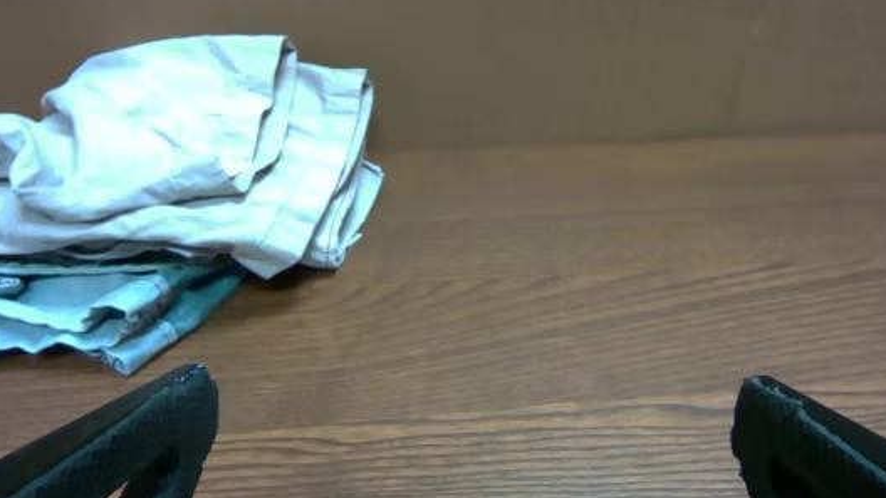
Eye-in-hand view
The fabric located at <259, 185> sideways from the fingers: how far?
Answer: From here, 15.4 cm left.
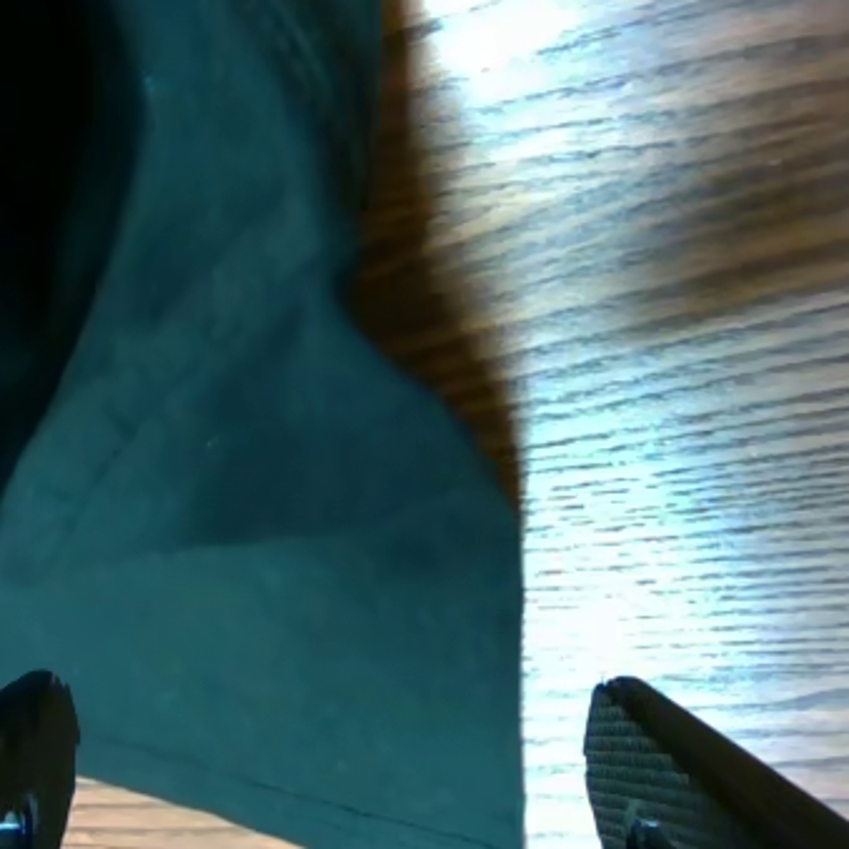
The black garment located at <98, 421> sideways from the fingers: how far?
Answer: From here, 4.6 cm left.
